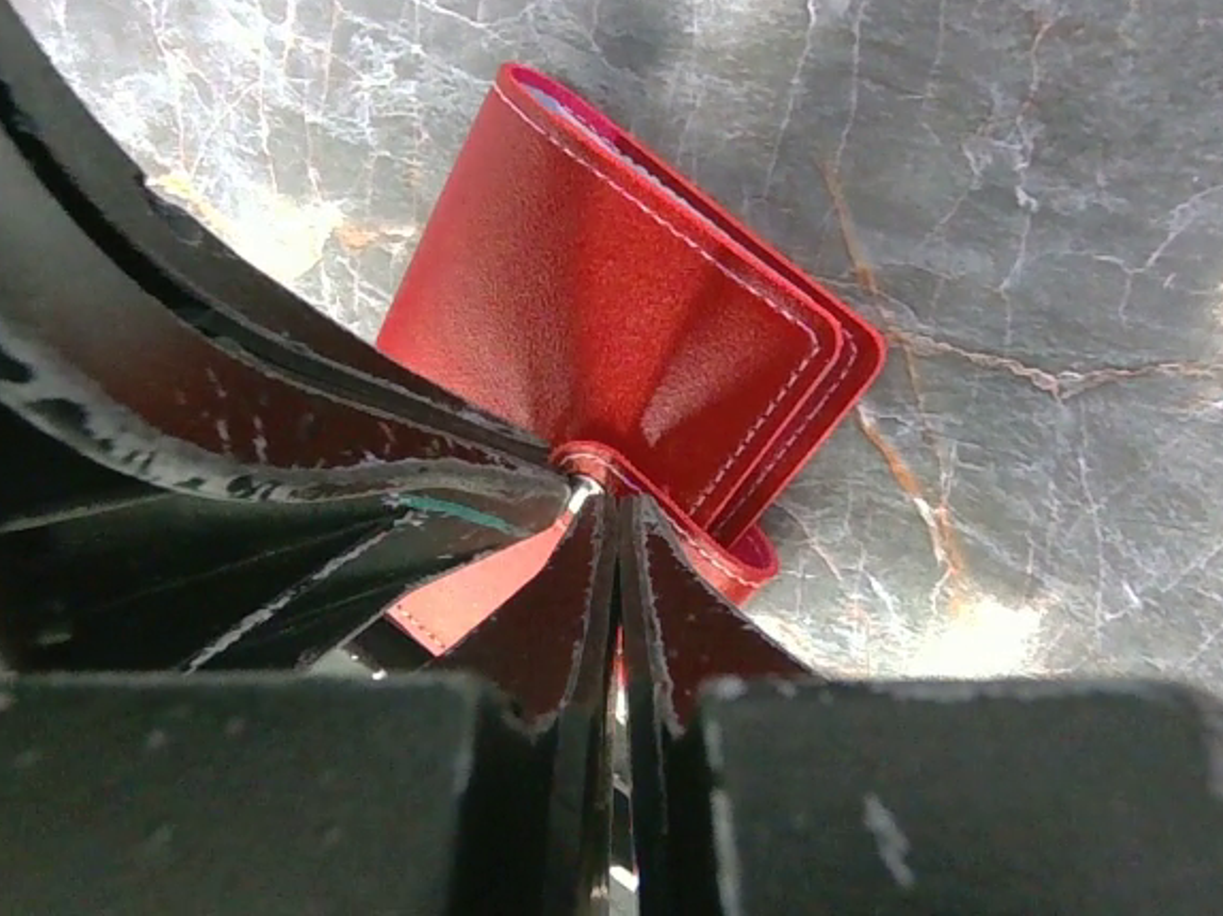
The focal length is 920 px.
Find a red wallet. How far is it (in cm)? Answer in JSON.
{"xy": [597, 307], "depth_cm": 15.2}
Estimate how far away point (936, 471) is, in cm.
14.7
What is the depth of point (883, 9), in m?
0.133
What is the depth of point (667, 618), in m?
0.092
